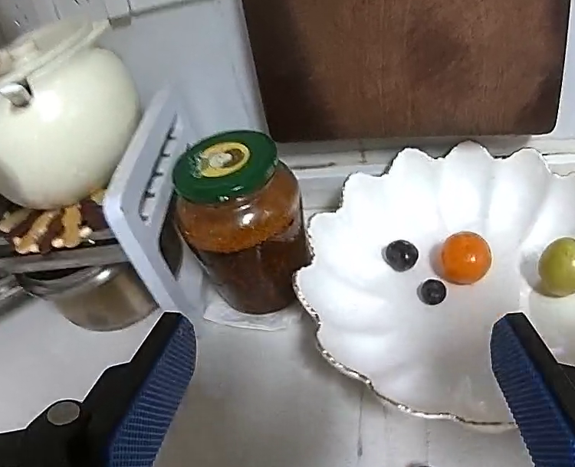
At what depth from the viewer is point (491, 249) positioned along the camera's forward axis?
406 mm

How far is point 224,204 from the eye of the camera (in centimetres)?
33.2

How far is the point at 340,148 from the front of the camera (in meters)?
0.470

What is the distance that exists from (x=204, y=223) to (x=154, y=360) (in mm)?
250

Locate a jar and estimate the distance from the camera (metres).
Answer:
[238, 223], 0.342 metres

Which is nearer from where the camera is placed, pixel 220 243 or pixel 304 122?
pixel 220 243

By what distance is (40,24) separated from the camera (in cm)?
39.8

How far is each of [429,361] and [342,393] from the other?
0.072 meters

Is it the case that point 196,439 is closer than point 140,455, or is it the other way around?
point 140,455

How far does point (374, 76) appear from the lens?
1.220ft

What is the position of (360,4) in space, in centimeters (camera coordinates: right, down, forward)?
(5.4, -17.7, 33.0)

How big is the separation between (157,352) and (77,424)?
2.8 cm

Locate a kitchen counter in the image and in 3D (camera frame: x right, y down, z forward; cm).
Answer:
[272,410], at (-1.4, 14.0, 35.2)

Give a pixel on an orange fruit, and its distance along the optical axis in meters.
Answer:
[465,257], 0.370 meters

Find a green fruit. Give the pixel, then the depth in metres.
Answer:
[565, 266], 0.326 metres

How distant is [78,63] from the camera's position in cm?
32.1

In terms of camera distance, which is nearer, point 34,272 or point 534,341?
point 534,341

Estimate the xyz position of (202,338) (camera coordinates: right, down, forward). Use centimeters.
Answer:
(-7.9, 9.5, 41.7)

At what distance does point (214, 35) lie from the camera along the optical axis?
15.64 inches

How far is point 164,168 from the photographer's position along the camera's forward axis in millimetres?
388

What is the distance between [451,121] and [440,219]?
98mm
